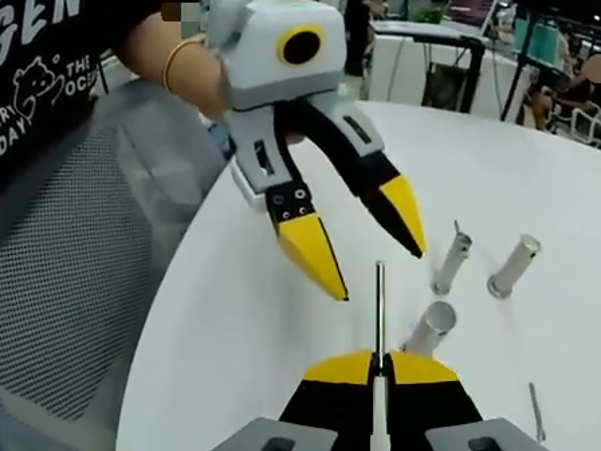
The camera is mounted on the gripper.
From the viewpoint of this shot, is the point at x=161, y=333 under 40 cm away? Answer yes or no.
yes

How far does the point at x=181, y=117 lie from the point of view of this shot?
roughly 33.1 cm

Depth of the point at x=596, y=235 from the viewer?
roughly 22.8 cm

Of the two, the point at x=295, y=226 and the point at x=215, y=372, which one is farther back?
the point at x=215, y=372

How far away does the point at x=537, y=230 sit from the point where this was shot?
roughly 25.1 cm

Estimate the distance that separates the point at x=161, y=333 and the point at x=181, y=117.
roughly 26.0 cm

